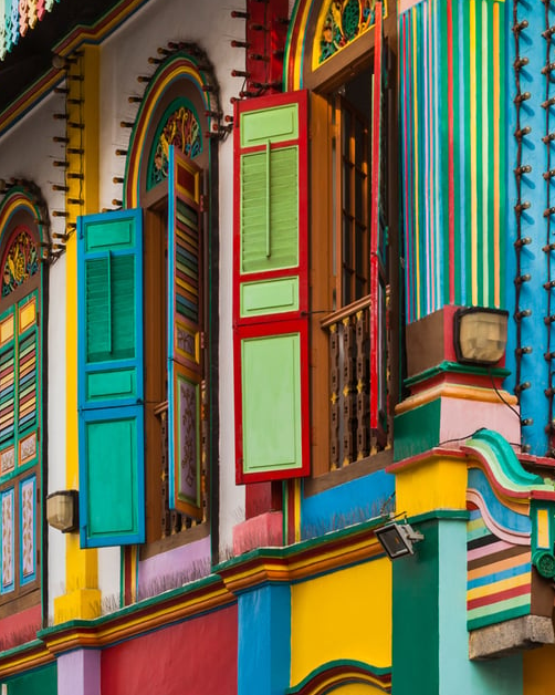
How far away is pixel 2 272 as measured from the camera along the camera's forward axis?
15909 millimetres

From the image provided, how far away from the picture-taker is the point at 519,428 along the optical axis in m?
10.3

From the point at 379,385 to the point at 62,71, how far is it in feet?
16.2

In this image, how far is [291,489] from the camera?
11.7 meters

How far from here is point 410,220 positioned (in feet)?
34.8

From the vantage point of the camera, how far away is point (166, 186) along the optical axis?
13452 millimetres

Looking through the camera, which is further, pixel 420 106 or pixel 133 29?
pixel 133 29

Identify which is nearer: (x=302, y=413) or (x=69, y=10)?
(x=302, y=413)

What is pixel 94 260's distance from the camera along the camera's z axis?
13.7m

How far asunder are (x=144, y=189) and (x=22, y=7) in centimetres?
122

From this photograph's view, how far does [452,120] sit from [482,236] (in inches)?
19.9

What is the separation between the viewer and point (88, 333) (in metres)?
13.7

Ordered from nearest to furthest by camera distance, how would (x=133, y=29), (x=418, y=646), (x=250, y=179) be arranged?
(x=418, y=646)
(x=250, y=179)
(x=133, y=29)

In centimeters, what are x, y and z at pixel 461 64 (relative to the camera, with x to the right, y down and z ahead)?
(78, -119, 1048)

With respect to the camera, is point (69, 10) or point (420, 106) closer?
point (420, 106)

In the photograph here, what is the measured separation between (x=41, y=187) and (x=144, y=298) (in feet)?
6.33

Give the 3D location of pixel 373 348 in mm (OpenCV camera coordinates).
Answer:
(402, 2, 10454)

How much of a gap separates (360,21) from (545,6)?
1065 millimetres

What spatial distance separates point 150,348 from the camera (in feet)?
44.5

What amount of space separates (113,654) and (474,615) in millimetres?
4125

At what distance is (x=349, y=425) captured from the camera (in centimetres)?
1133

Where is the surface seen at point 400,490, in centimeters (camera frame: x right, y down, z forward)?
(51, 59, 1032)

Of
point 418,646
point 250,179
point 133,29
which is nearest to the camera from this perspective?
point 418,646
